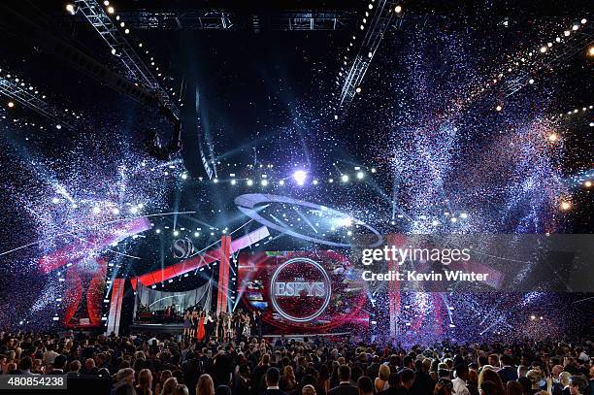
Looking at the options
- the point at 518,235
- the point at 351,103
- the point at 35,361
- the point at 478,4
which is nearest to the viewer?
the point at 35,361

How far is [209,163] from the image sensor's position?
15820 mm

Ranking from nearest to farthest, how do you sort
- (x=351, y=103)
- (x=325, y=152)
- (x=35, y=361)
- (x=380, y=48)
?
(x=35, y=361)
(x=380, y=48)
(x=351, y=103)
(x=325, y=152)

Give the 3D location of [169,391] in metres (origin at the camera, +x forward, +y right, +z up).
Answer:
(3.92, -1.19, -1.82)

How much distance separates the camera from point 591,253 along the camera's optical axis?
1927cm

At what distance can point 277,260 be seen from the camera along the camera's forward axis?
19203 millimetres

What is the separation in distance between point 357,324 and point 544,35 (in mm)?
12907

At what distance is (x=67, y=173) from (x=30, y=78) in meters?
6.39

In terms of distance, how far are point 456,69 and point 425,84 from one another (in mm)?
1143

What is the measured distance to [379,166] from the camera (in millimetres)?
17391

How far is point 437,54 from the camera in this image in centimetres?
1156

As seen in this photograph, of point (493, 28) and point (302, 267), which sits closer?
point (493, 28)

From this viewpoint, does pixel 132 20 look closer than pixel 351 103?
Yes

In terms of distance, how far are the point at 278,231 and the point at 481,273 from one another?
9.05m

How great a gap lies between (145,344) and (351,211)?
11368 mm

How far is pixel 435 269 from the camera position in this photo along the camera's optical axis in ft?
53.8

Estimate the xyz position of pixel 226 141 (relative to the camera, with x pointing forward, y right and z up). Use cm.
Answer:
(1634, -275, 220)

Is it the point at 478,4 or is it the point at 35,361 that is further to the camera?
the point at 478,4

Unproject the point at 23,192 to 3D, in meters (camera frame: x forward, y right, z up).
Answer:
(17.06, -11.14, 0.20)

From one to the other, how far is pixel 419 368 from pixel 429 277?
1171 cm

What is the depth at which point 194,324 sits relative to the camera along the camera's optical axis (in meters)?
18.2

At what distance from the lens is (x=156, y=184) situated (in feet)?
58.9

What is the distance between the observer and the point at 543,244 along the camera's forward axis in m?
20.4
